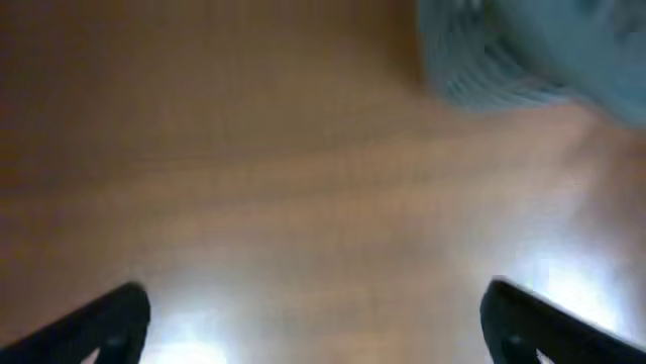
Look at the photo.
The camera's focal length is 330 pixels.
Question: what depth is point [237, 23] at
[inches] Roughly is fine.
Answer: Approx. 15 inches.

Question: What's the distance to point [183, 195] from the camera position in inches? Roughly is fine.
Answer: Approx. 15 inches.

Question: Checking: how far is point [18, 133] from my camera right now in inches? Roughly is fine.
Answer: Approx. 16 inches.

